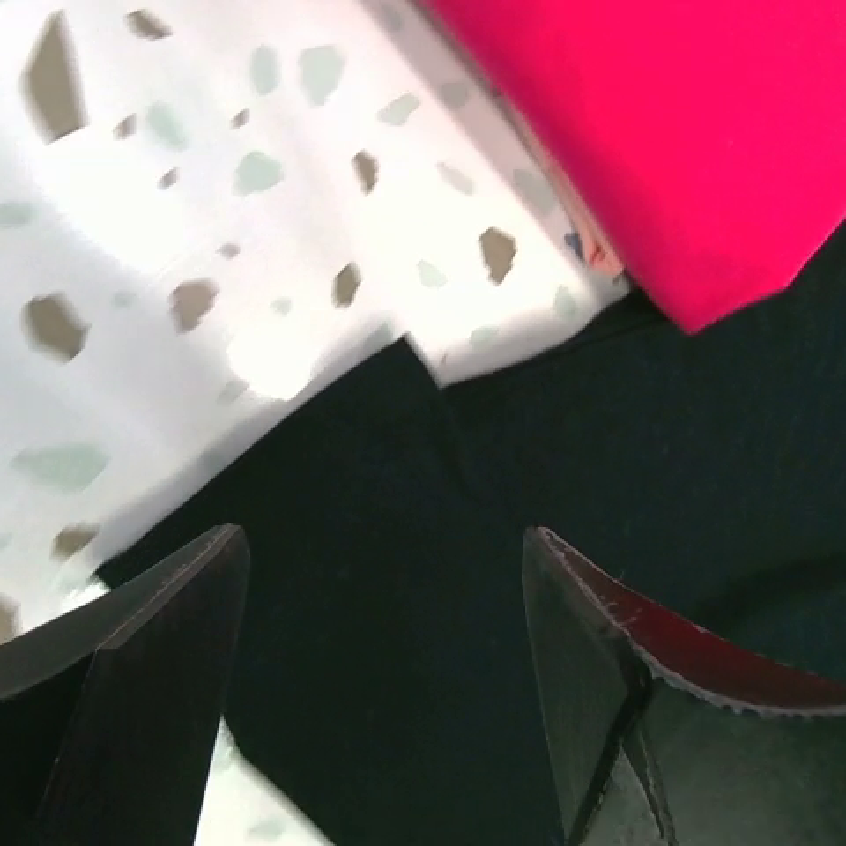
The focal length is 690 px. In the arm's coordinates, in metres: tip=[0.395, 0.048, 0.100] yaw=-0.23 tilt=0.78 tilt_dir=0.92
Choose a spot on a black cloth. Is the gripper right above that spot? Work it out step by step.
Black cloth: pixel (764, 466)
Going straight down, the gripper lands at: (293, 465)
Error right in the image ≈ 0.219 m
Error up in the image ≈ -0.017 m
Image right, in the arm's axes = (cos(yaw), sin(yaw)) = (cos(-0.23), sin(-0.23)) = (0.974, -0.228)
Image up, in the arm's axes = (-sin(yaw), cos(yaw)) = (0.228, 0.974)
Move = error right · image right + error up · image up = 0.219 · (0.974, -0.228) + (-0.017) · (0.228, 0.974) = (0.209, -0.066) m
Goal = tip + move = (0.395, 0.048) + (0.209, -0.066) = (0.604, -0.018) m
Distance to move = √(0.209² + (-0.066)²) = 0.219 m
Lined up (within 0.02 m)? 0.219 ≥ 0.02, so no
